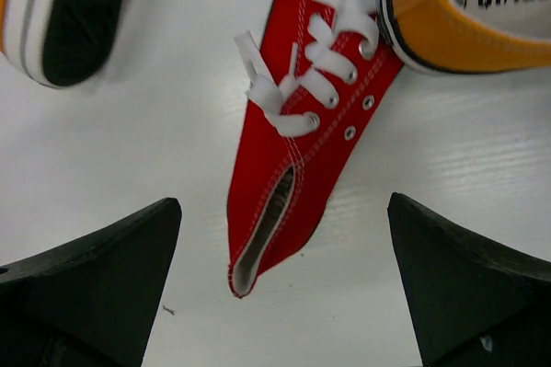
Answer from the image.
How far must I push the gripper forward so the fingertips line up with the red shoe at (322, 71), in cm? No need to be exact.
6 cm
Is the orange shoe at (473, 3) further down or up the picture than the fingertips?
up
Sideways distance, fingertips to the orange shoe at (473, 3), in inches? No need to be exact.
3 in right
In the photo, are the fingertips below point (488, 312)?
no
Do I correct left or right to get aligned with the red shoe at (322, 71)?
right
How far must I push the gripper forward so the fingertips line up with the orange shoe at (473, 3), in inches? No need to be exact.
3 in
